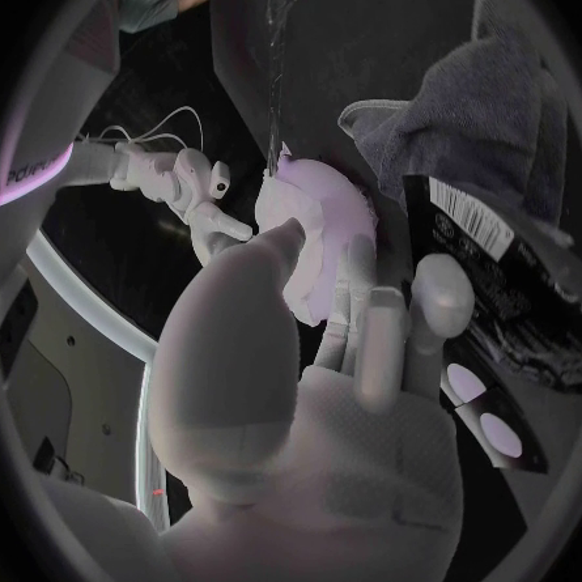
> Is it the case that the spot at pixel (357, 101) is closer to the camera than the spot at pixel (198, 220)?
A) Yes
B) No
A) Yes
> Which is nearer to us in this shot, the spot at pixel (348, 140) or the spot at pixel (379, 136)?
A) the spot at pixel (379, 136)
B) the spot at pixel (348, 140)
A) the spot at pixel (379, 136)
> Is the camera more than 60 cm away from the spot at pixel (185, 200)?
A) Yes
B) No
B) No
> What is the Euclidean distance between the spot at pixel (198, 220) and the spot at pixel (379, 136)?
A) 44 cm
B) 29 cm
B) 29 cm
